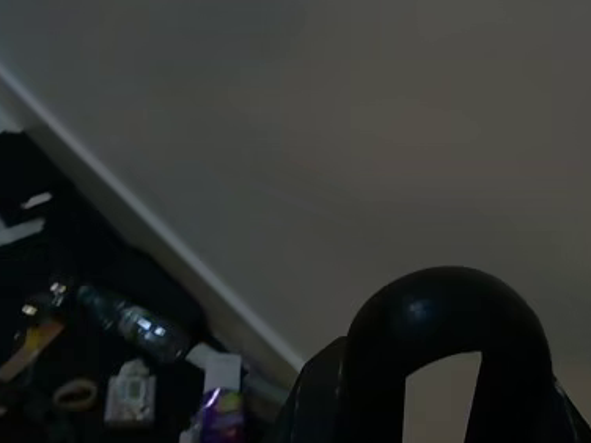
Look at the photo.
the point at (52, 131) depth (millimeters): 1236
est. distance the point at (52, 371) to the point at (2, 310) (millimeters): 140
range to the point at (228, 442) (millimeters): 832
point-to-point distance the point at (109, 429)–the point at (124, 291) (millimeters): 234
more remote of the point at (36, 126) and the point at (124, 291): point at (36, 126)
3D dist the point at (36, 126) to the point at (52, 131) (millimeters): 67
